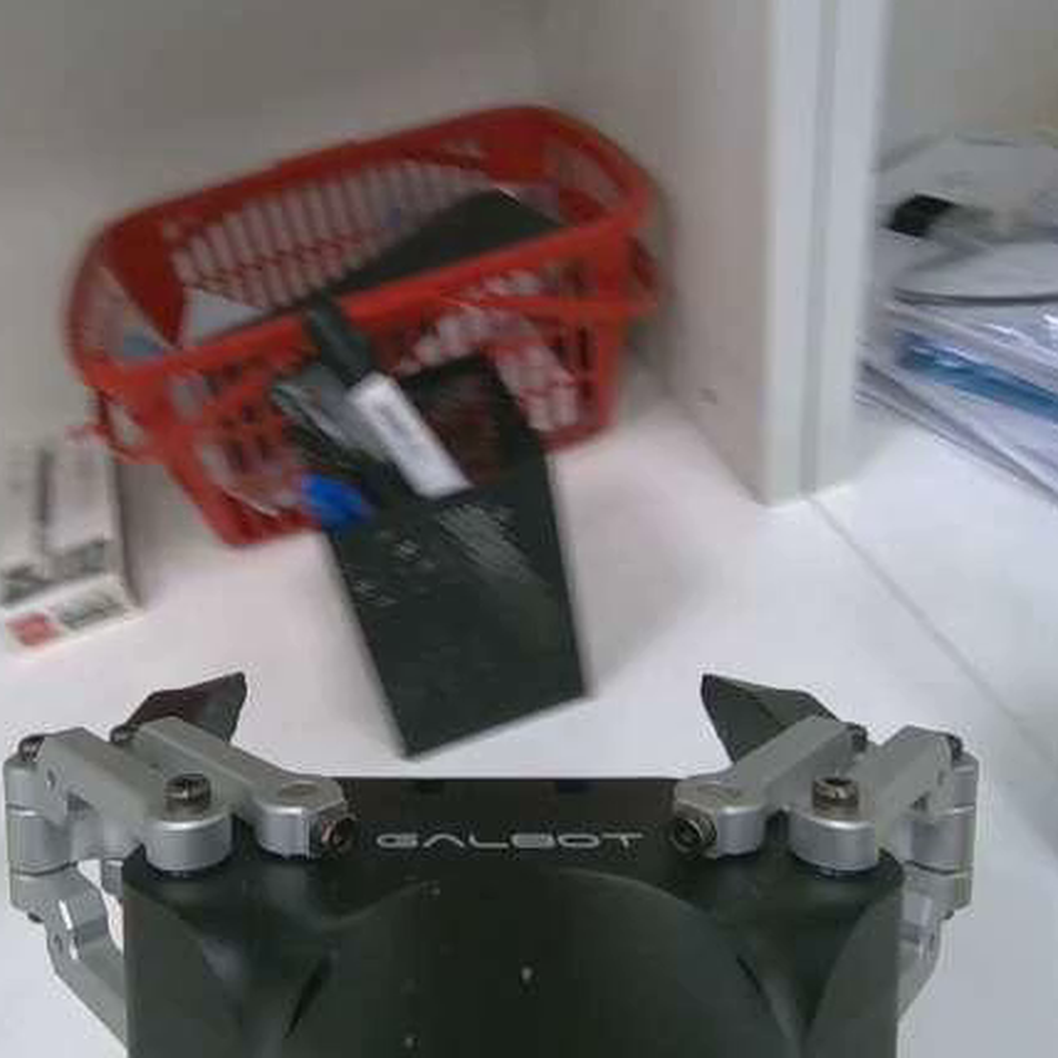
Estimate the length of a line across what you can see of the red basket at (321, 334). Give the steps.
True size ~ 22.3 cm
Edges: (100, 405), (632, 236)
Size in the image = sqrt((632 - 100)**2 + (405 - 236)**2) = 558 px
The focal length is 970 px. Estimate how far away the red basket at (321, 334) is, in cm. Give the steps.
Depth = focal length * true size / size in the image = 970 * 22.3 / 558 = 38.8 cm
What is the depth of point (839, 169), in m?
0.32
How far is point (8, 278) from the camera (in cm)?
51.2
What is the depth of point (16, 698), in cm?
40.3
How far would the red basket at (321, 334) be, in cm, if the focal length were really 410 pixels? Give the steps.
Depth = focal length * true size / size in the image = 410 * 22.3 / 558 = 16.4 cm
